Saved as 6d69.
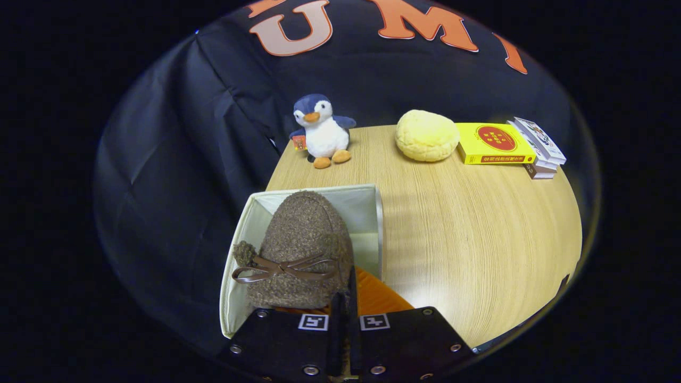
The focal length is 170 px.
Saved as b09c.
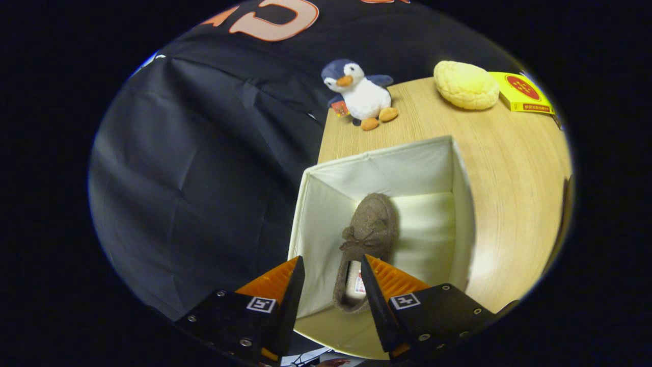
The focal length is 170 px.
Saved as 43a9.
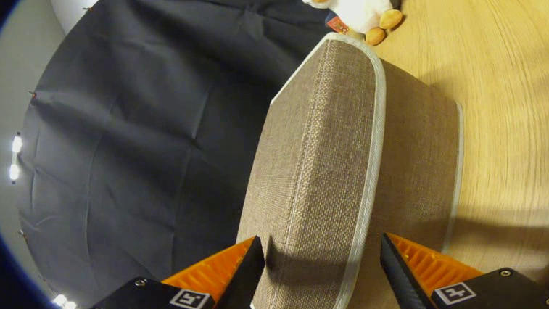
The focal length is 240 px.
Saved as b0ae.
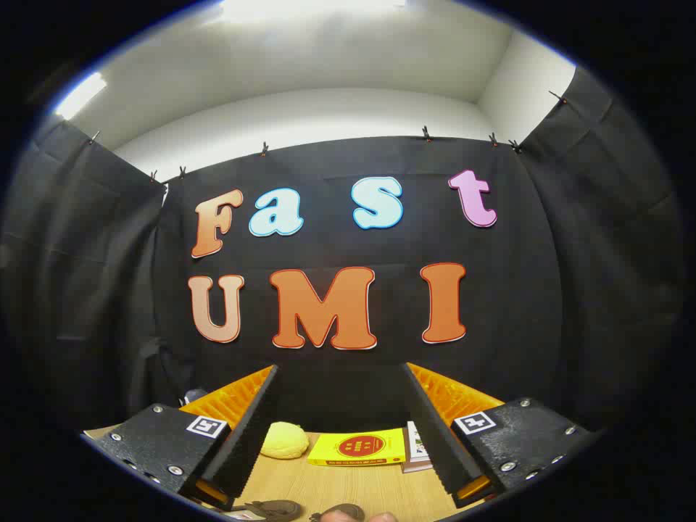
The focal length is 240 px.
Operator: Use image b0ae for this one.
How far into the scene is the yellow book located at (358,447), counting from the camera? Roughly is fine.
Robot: 460 millimeters
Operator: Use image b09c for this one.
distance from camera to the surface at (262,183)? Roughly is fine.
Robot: 705 millimeters
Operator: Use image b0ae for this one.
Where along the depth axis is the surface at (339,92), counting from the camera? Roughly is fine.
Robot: 1195 millimeters
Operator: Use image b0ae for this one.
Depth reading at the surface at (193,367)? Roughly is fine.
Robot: 834 millimeters
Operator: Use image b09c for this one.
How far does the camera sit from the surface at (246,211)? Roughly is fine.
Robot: 628 millimeters
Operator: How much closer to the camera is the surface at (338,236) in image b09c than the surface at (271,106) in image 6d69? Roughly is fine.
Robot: 371 millimeters
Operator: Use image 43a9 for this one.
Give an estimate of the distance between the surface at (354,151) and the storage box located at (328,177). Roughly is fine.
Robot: 27 millimeters
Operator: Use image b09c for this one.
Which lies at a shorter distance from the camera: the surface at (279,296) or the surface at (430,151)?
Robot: The surface at (279,296)
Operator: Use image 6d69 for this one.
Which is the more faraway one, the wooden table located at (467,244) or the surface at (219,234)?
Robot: The surface at (219,234)
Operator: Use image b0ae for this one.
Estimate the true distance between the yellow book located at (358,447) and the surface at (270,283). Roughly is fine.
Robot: 695 millimeters
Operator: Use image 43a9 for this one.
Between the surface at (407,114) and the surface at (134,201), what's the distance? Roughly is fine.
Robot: 867 millimeters
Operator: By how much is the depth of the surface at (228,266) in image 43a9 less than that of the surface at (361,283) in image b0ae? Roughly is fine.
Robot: 668 millimeters
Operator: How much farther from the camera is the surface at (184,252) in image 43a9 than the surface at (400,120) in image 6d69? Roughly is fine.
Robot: 343 millimeters
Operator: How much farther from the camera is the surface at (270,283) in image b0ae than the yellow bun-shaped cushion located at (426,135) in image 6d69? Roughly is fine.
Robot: 490 millimeters
